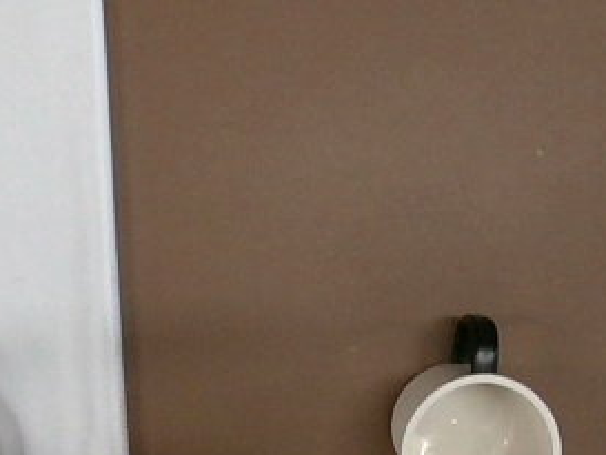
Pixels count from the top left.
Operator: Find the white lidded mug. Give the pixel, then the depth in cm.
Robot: I can't see the white lidded mug here.
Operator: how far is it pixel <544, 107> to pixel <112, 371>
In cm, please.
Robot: Close to 34.1 centimeters.
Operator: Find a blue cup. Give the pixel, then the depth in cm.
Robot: No blue cup in view, so I can't say.
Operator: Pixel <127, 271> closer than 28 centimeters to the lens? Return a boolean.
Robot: false
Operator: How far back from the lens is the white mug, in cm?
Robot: The camera is 57.9 centimeters from the white mug.
